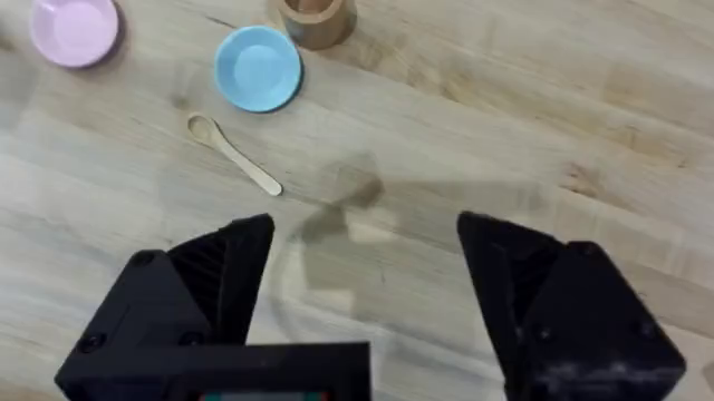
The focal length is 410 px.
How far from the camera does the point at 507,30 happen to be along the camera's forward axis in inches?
15.43

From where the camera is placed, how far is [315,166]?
0.386 meters

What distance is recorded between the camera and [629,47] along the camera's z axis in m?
0.395

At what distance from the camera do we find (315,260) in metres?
0.385

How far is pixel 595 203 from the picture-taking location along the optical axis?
0.392 metres

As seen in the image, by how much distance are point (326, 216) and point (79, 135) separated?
0.797ft

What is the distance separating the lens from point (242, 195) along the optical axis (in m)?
0.384

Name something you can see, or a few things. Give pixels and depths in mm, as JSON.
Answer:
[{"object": "brown container", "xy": [318, 17], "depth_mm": 329}, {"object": "pink plate", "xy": [74, 28], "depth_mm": 376}, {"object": "wooden spoon", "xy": [235, 154], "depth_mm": 382}]

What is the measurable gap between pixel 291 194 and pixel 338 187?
0.045 meters

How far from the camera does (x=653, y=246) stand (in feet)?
1.291

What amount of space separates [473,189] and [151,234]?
307 millimetres

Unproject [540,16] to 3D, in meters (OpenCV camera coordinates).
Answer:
(0.172, -0.173, 0.393)

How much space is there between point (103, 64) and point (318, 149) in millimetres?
218

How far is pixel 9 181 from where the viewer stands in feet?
1.245

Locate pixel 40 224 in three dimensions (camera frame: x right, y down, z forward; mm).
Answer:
(-299, 28, 379)
